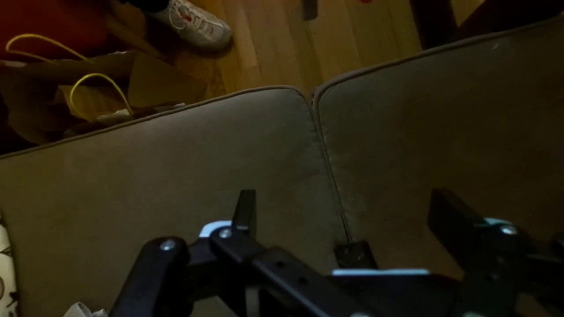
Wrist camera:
As the crow flies, the paper bag @ column 163, row 84 to the spot at pixel column 171, row 170 is 26.8cm.
The distance from the spot at pixel column 472, row 110 to the spot at pixel column 365, row 63 is 49.9cm.
The picture puts the paper bag @ column 163, row 84 at a depth of 68.7cm.
From the camera's viewpoint, the closer of the spot at pixel column 128, row 26 and the spot at pixel column 171, row 170 is the spot at pixel column 171, row 170.
Out of the spot at pixel column 471, row 201 and the spot at pixel column 365, row 63, closest to the camera is the spot at pixel column 471, row 201.
In camera coordinates, the spot at pixel column 286, row 164 has a depth of 49.2cm.
